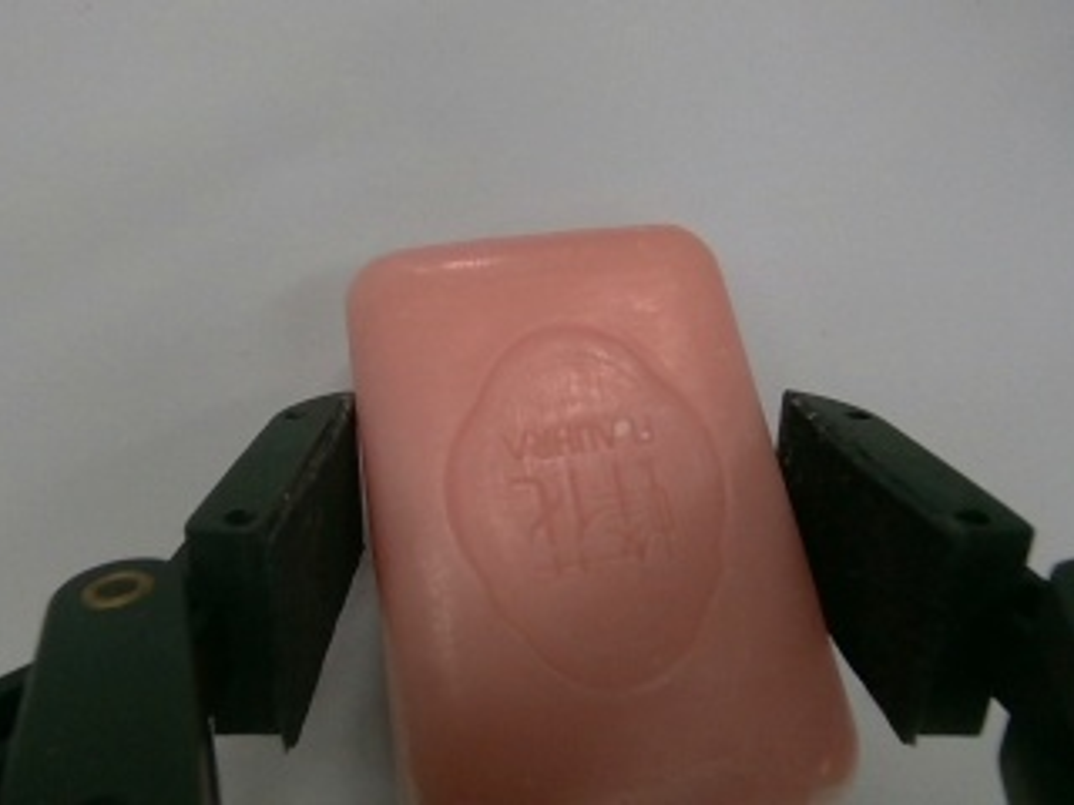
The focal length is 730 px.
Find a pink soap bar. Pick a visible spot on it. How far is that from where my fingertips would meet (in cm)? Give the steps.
Where the fingertips would meet: at (556, 444), depth ≈ 11.2 cm
Pink soap bar: at (592, 518), depth ≈ 7.6 cm
Forward = object depth - fingertip depth = 7.6 - 11.2 = -3.6 cm
Right of the fingertips ≈ 0.0 cm
Down from the fingertips ≈ 0.6 cm
Straight-line distance = √(forward² + right² + down²) = √((-3.6)² + 0.0² + 0.6²) = 3.6 cm
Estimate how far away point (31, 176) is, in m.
0.128
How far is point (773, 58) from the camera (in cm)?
14.6
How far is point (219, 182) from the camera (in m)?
0.130
